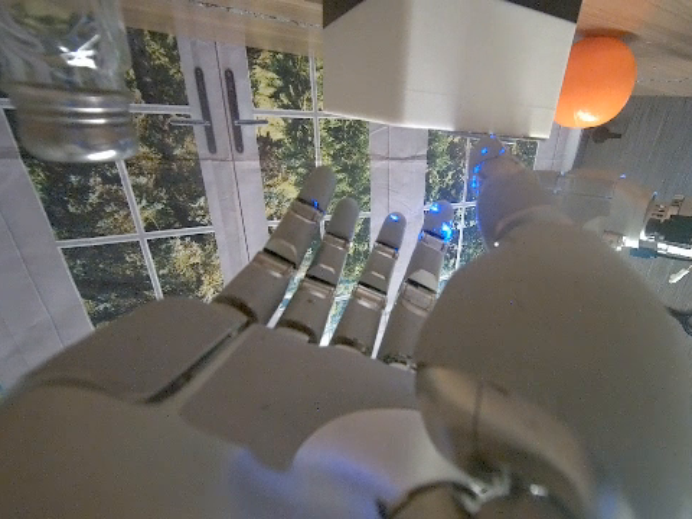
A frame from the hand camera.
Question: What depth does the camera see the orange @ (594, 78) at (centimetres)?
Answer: Roughly 26.1 cm.

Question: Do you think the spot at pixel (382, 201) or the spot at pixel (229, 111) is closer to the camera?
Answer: The spot at pixel (229, 111).

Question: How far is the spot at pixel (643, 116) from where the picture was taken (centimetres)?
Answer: Roughly 140.4 cm.

